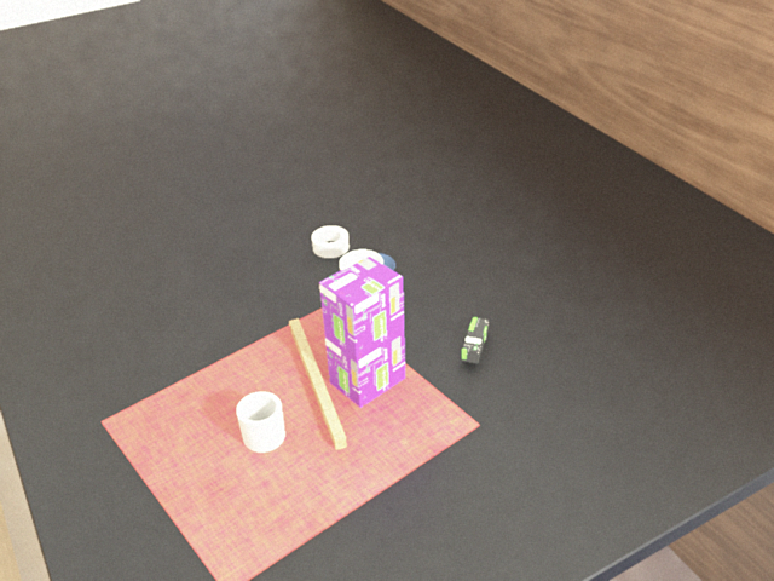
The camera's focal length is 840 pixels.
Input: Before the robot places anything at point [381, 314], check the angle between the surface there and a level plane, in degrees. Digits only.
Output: 90
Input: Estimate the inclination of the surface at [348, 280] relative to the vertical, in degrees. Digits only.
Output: 90
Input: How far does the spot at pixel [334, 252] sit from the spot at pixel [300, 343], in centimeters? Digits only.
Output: 20
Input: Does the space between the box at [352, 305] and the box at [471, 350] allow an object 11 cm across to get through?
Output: no
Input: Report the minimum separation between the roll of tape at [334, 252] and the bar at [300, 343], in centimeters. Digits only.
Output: 15
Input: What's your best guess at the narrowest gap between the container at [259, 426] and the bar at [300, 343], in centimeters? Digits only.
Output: 5
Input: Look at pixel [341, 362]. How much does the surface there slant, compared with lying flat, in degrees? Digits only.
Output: 90
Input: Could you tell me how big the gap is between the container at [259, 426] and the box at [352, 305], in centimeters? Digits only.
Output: 8
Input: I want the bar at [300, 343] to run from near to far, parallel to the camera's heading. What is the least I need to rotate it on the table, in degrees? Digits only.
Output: 17
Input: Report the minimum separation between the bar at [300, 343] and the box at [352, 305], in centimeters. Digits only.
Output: 1
